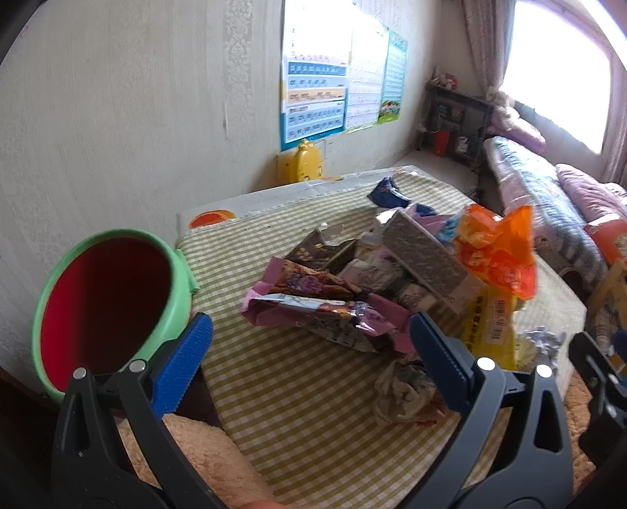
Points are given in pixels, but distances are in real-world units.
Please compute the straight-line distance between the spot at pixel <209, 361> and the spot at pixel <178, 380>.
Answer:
5.0 in
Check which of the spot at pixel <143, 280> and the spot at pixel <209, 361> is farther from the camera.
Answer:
The spot at pixel <143, 280>
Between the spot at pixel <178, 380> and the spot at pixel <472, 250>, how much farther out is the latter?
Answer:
4.0 in
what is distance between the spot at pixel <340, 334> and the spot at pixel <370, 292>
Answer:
1.7 in
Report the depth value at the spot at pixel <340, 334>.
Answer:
7.5 in
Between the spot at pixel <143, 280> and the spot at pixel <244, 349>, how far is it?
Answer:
8.2 in
